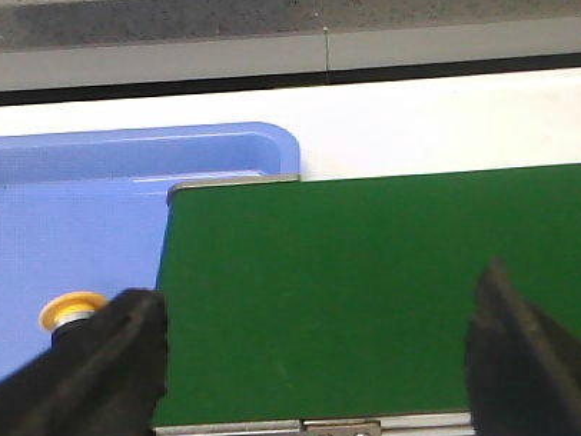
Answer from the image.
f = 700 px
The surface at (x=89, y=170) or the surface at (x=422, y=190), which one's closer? The surface at (x=422, y=190)
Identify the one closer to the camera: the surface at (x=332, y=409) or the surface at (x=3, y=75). The surface at (x=332, y=409)
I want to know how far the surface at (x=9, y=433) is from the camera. About 2.9 inches
